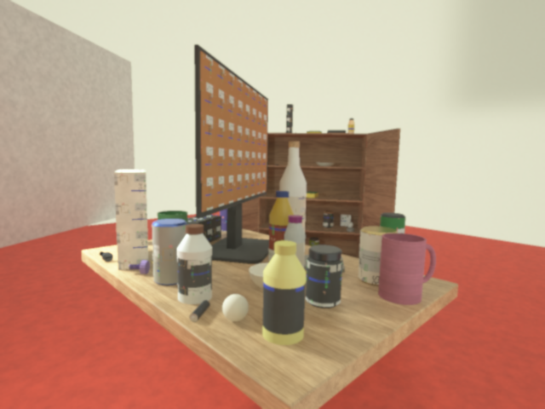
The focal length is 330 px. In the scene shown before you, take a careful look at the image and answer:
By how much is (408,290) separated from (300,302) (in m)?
0.238

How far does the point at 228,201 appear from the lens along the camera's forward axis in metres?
0.782

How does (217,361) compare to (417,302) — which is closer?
(217,361)

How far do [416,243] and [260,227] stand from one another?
1.831 metres

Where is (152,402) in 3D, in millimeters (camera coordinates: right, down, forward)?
(-465, 763, 1266)

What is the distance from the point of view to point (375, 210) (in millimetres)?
2049

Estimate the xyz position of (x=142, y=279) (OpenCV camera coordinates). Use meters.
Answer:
(-0.264, 0.153, 0.668)

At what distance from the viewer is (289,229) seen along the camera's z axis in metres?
0.683

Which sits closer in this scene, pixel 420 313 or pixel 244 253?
pixel 420 313

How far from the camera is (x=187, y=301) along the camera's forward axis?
560 millimetres

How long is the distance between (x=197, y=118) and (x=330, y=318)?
1.385 feet

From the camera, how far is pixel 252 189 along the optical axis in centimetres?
96.7

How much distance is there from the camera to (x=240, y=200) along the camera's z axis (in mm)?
868

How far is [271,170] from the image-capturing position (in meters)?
2.587

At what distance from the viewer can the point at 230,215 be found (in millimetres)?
868

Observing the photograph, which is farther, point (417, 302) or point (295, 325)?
point (417, 302)

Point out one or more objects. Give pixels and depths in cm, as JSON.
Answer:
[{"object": "box", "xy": [131, 217], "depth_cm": 71.7}, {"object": "mug", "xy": [404, 267], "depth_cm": 56.8}, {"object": "monitor", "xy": [229, 153], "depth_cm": 77.2}, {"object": "ball", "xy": [235, 308], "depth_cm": 48.7}]

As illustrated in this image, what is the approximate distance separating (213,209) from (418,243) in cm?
40.3
